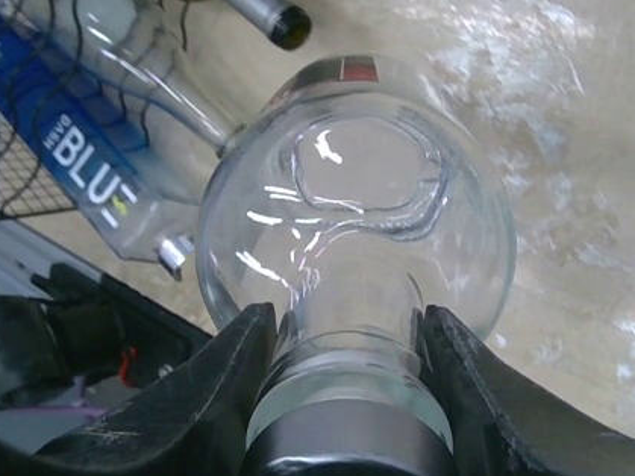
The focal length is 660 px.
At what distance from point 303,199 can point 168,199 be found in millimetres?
352

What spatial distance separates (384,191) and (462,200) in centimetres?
2.1

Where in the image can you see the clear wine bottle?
(353, 231)

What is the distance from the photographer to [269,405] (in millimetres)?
100

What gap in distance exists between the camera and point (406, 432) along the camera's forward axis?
88mm

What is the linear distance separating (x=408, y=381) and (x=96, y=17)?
496 millimetres

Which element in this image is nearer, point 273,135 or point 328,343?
point 328,343

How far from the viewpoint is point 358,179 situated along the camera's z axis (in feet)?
0.524

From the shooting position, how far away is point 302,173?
0.530 ft

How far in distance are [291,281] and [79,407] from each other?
599mm

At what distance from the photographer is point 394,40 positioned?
43.6 centimetres

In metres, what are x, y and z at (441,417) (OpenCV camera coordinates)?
(0.020, 0.029, 0.104)

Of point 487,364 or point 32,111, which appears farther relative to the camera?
point 32,111

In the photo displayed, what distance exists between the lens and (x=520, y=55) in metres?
0.389

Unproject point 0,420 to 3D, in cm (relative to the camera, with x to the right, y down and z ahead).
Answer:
(-34.9, 20.2, 74.3)

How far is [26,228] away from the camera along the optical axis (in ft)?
2.364

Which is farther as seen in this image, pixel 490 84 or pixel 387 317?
pixel 490 84

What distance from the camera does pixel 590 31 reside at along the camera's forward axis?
363 mm
